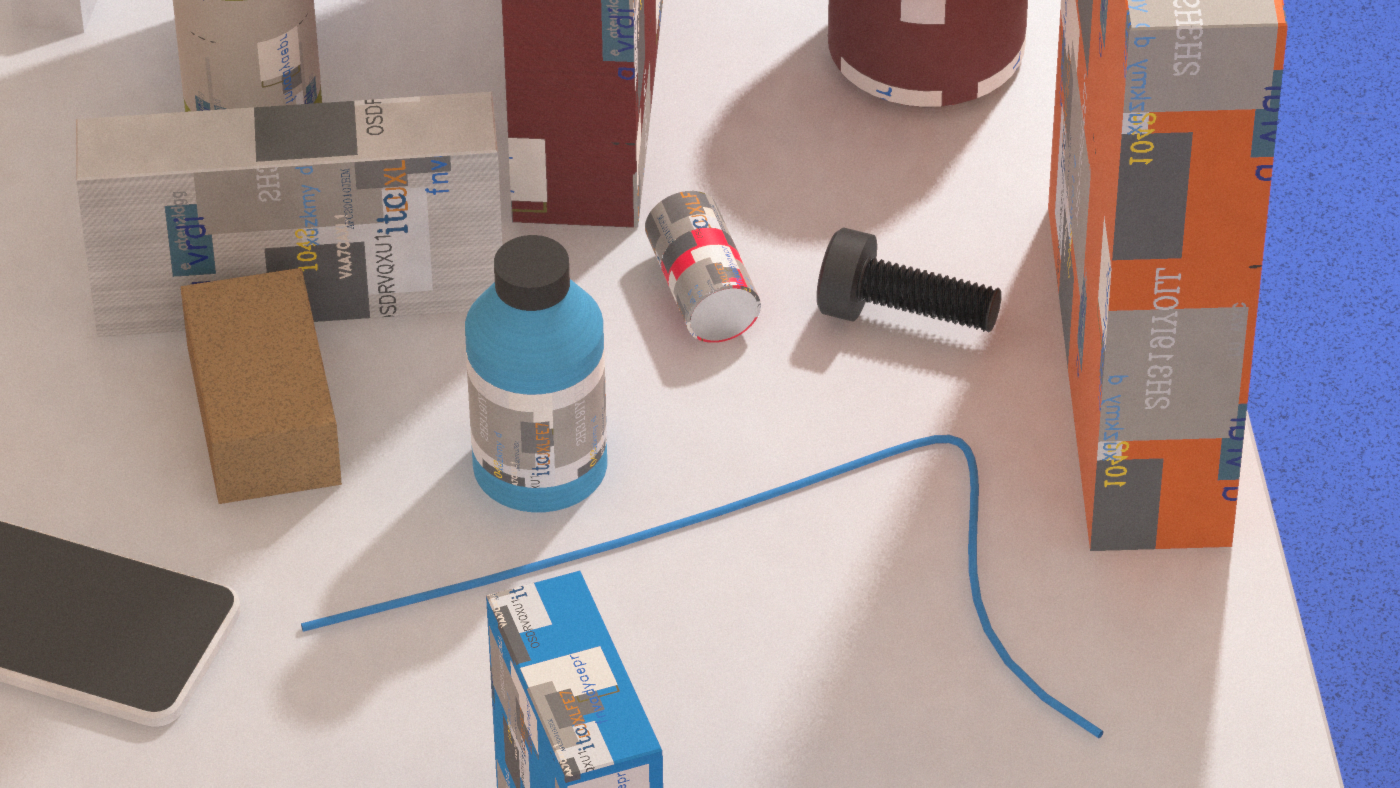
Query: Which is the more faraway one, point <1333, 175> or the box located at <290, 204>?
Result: Point <1333, 175>
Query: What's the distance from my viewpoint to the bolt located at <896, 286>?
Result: 2.08 m
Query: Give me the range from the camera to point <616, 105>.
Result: 2.08 m
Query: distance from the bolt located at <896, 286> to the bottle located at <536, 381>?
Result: 0.19 m
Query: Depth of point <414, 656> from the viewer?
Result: 1.97 m
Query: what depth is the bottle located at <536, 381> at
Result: 1.96 m
